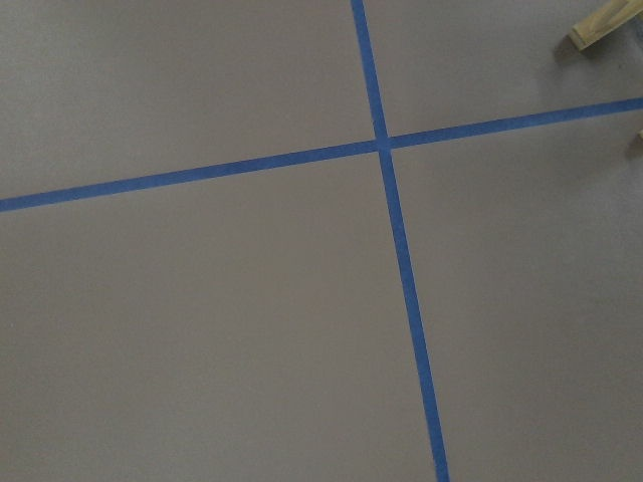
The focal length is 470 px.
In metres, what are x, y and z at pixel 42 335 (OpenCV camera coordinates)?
(-0.220, 0.073, 0.367)

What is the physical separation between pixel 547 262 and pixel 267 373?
23.8 centimetres

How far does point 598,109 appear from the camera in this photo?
15.11 inches

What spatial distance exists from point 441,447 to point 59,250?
33.8cm

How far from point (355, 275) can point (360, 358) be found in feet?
0.21

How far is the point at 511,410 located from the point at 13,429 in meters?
0.39

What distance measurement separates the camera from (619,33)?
15.33 inches

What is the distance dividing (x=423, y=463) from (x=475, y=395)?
0.217 ft

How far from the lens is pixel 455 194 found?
37.7cm

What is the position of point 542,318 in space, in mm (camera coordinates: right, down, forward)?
(174, 59, 369)

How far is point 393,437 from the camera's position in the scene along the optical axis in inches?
14.22

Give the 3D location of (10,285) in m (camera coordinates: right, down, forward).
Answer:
(-0.247, 0.033, 0.370)

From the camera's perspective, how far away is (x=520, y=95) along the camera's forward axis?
0.39 meters

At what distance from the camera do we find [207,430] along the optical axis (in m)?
0.36

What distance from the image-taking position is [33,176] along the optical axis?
377mm

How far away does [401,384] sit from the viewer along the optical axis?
1.196ft

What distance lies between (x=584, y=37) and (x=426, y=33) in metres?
0.12

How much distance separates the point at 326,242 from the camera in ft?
1.23
